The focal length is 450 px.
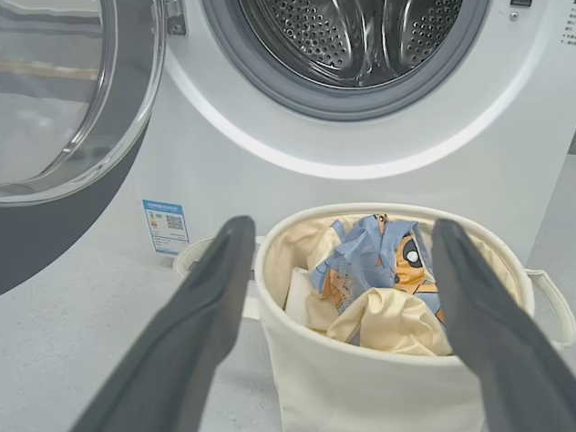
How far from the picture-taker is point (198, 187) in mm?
700

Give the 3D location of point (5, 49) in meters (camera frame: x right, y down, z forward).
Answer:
(-0.220, -0.130, 0.371)

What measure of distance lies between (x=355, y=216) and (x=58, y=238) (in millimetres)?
344

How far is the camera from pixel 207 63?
0.592 meters

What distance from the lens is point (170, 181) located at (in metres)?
0.708

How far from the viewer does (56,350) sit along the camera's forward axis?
708 millimetres

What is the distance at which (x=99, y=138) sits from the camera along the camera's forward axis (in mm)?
435

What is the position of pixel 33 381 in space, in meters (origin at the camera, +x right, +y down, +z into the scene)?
(-0.339, 0.221, 0.667)

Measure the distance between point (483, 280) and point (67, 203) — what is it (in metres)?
0.468

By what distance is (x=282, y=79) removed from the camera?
0.586 meters

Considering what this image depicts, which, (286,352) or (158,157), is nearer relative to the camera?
(286,352)

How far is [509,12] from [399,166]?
23.3 cm

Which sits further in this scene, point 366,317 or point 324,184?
point 324,184

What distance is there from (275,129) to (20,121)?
307 mm

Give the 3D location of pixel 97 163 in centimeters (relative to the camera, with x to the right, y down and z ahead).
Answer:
(-15.7, -4.4, 39.6)

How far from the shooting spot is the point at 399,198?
61.2cm

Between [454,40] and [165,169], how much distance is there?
448mm

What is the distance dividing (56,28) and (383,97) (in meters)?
0.353

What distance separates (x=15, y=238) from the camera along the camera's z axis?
43.1 centimetres

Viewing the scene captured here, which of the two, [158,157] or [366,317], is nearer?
[366,317]

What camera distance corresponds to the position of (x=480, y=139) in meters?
0.526
